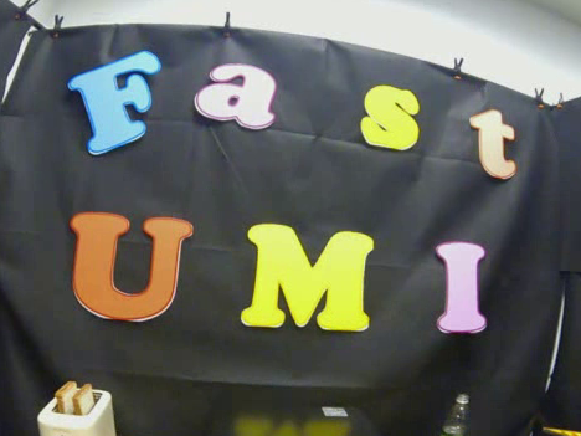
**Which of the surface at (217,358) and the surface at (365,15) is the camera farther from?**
The surface at (365,15).

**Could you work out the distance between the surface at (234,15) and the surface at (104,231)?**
33.6 inches.

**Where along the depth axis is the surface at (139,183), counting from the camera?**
38.2 inches.

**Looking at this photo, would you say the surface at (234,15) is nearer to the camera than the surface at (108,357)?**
No.

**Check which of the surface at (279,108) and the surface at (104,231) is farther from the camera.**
The surface at (279,108).

